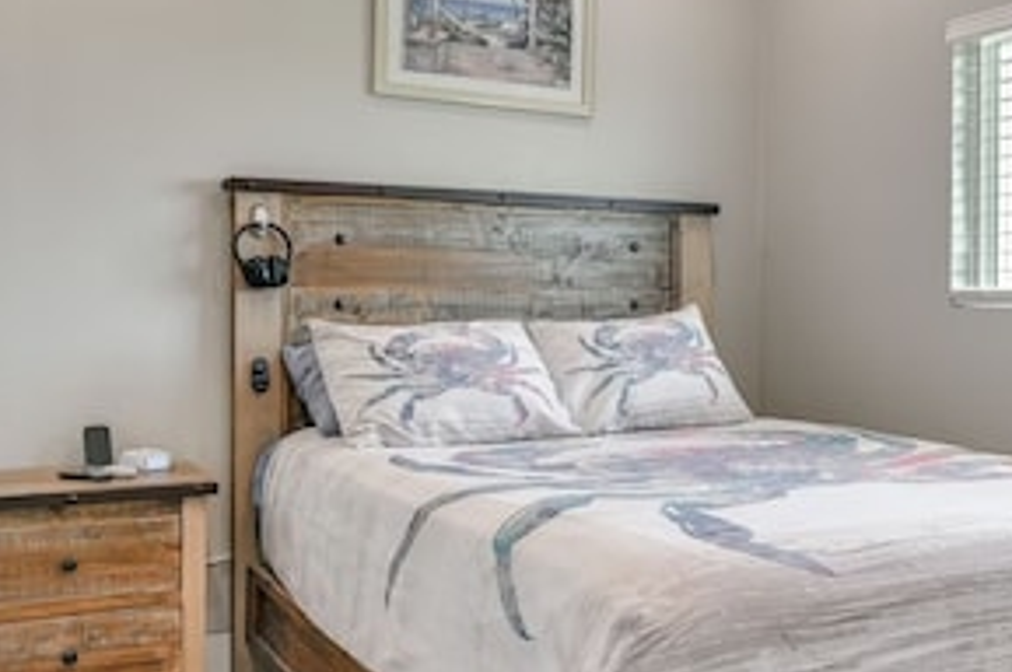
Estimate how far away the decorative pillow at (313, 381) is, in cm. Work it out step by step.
Edge pixels: (295, 340), (327, 436)
Actual span ≈ 29.2 cm
Apparent span = √((327 - 295)² + (436 - 340)²) = 101 px
Focal length ≈ 1140 px
Depth = focal length · actual span / apparent span = 1140 · 29.2 / 101 = 329.6 cm
